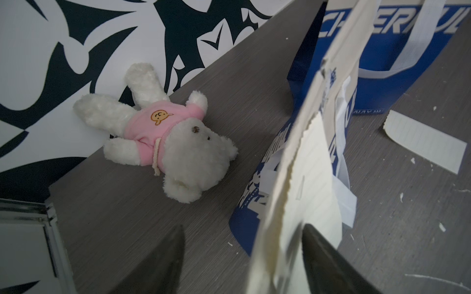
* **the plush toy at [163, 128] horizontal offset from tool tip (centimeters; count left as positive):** +13.3
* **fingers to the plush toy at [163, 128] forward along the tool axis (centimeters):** 20.4
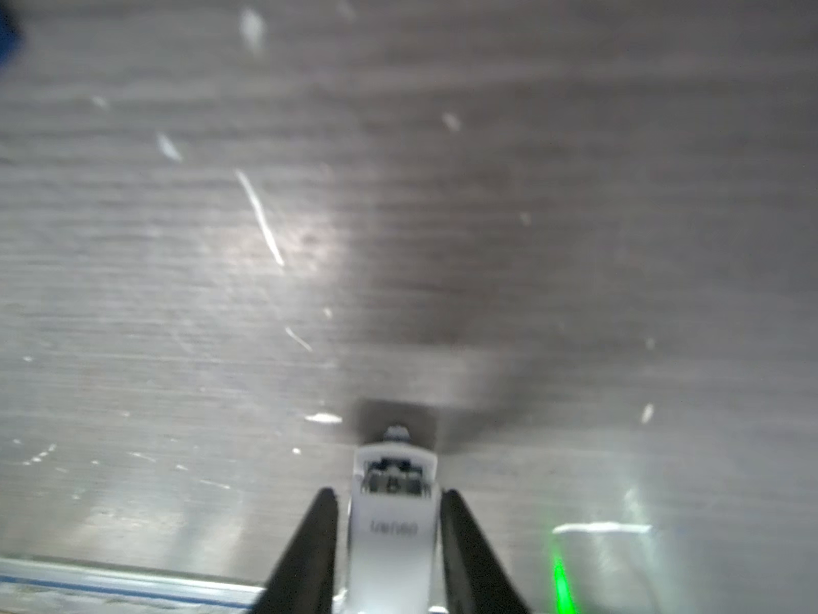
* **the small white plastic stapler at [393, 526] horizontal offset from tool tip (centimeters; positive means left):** +0.2
